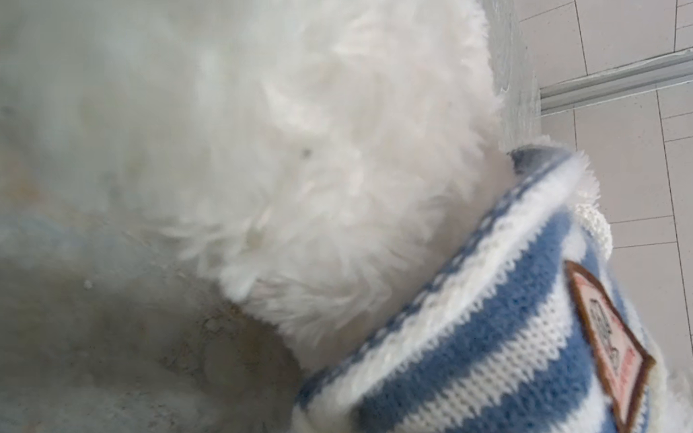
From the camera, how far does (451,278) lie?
2.79 inches

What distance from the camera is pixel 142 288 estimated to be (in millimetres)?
111

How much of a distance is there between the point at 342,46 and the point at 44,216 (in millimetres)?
66

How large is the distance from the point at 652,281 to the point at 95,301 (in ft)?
2.204

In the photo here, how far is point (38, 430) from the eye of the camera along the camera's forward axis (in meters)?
0.090

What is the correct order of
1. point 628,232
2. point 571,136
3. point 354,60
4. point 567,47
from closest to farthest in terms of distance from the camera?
point 354,60
point 628,232
point 567,47
point 571,136

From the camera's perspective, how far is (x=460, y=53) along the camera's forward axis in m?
0.084

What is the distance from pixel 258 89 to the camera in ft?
0.211

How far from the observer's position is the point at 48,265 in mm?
95

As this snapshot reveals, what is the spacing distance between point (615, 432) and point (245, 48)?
0.299 ft

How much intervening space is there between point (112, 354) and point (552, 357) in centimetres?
9.1

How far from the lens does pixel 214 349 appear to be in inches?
4.90

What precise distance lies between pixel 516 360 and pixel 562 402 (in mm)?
12

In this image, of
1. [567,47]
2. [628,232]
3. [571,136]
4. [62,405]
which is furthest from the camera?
[571,136]

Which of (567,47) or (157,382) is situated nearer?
(157,382)

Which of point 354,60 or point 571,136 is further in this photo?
point 571,136

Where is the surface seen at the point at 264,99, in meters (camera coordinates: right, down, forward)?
(-0.011, -0.015, 0.065)

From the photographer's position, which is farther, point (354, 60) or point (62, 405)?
point (62, 405)

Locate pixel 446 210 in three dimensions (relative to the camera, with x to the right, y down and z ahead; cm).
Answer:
(1.9, -0.1, 8.1)

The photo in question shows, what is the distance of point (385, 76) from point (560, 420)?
6.2cm

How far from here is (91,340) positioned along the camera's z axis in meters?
0.100

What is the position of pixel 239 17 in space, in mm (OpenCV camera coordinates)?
(-13, -23, 61)

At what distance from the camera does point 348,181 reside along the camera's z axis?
74mm
